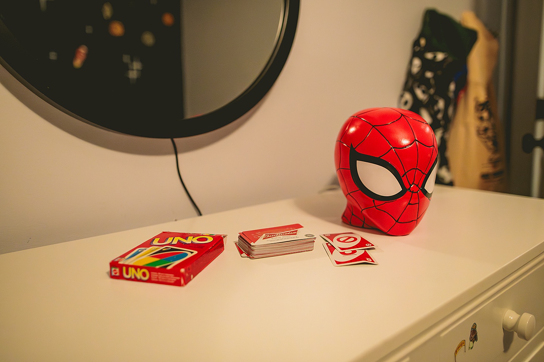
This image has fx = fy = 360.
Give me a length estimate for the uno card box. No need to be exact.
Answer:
13 centimetres
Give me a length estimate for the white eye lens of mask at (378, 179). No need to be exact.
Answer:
7 centimetres
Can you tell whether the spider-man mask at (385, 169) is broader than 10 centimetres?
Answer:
Yes
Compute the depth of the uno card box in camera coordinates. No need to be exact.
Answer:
41 centimetres
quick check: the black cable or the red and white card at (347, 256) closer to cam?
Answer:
The red and white card
